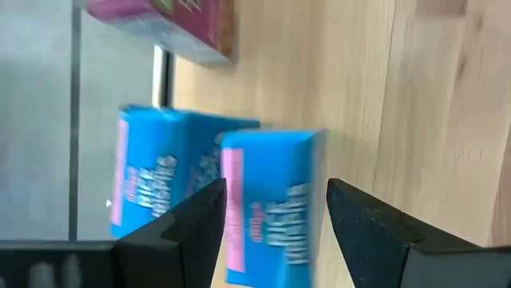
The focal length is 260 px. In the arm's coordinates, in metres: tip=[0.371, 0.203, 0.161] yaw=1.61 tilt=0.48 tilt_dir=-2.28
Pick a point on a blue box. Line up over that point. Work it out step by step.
Blue box: at (168, 162)
Where the gripper would land: (281, 191)
Error right in the image ≈ -0.049 m
Error up in the image ≈ 0.011 m
Image right, in the arm's axes = (cos(yaw), sin(yaw)) = (cos(1.61), sin(1.61)) = (-0.039, 0.999)
Image up, in the arm's axes = (-sin(yaw), cos(yaw)) = (-0.999, -0.039)
Move = error right · image right + error up · image up = -0.049 · (-0.039, 0.999) + 0.011 · (-0.999, -0.039) = (-0.009, -0.049) m
New position = tip + move = (0.371, 0.203) + (-0.009, -0.049) = (0.362, 0.154) m
Distance to move = √((-0.009)² + (-0.049)²) = 0.050 m
Lined up to begin with (within 0.02 m)? 0.050 ≥ 0.02, so no
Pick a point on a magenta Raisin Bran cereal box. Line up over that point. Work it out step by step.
Magenta Raisin Bran cereal box: at (188, 25)
Where the gripper would land: (281, 191)
Error right in the image ≈ -0.067 m
Error up in the image ≈ 0.092 m
Image right, in the arm's axes = (cos(yaw), sin(yaw)) = (cos(1.61), sin(1.61)) = (-0.039, 0.999)
Image up, in the arm's axes = (-sin(yaw), cos(yaw)) = (-0.999, -0.039)
Move = error right · image right + error up · image up = -0.067 · (-0.039, 0.999) + 0.092 · (-0.999, -0.039) = (-0.089, -0.071) m
New position = tip + move = (0.371, 0.203) + (-0.089, -0.071) = (0.282, 0.132) m
Distance to move = √((-0.089)² + (-0.071)²) = 0.114 m
Lined up to begin with (within 0.02 m)? 0.114 ≥ 0.02, so no
